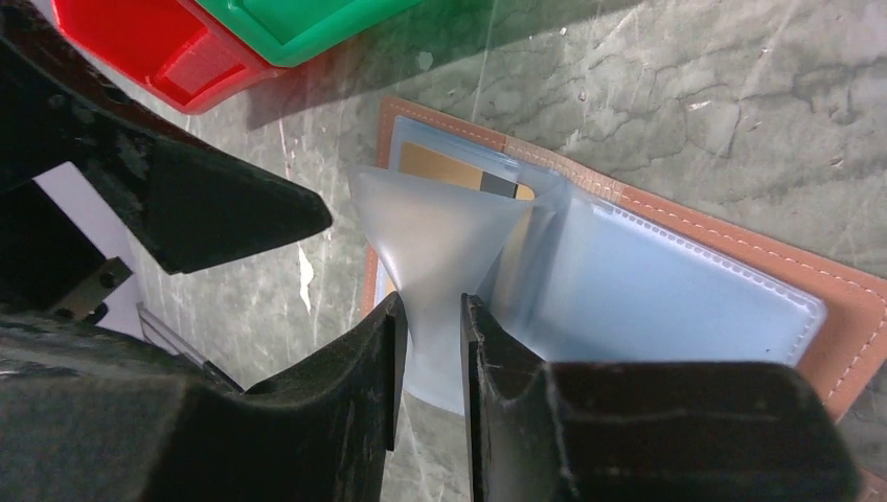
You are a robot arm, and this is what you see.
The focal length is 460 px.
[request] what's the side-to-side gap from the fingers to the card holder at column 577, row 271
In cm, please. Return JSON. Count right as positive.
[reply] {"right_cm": 4.2}
